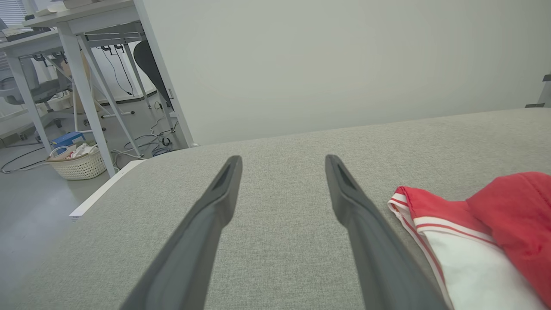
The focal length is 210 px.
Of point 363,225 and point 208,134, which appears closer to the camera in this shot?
point 363,225

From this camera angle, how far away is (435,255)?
186 mm

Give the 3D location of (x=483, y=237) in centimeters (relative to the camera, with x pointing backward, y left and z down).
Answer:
(-19.6, -20.3, 8.8)

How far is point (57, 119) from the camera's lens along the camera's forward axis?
2240 mm

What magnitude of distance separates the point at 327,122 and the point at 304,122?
0.252 feet

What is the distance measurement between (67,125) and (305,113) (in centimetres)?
279.4

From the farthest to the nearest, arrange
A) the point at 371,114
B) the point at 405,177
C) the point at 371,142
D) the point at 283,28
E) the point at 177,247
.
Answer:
the point at 371,114 → the point at 283,28 → the point at 371,142 → the point at 405,177 → the point at 177,247

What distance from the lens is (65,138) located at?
4.455 ft

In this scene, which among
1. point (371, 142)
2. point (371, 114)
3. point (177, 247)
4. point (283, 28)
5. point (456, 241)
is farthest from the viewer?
point (371, 114)

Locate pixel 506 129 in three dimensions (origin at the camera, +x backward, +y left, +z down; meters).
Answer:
(-0.387, -0.446, -0.034)

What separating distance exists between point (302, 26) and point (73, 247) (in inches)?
26.61

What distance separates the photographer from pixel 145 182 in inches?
16.03

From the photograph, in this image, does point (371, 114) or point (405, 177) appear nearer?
point (405, 177)

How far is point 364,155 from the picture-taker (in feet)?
1.202

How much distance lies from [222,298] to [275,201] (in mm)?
131

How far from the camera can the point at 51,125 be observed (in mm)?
2226

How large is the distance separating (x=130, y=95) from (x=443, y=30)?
9.642 ft

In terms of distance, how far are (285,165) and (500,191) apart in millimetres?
268

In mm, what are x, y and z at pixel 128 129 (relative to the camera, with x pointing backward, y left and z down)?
(-1315, 944, -114)

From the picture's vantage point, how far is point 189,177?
0.390 metres

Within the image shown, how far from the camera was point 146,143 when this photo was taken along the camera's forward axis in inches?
62.76

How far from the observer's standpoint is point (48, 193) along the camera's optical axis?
4.093ft

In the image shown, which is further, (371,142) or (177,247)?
(371,142)
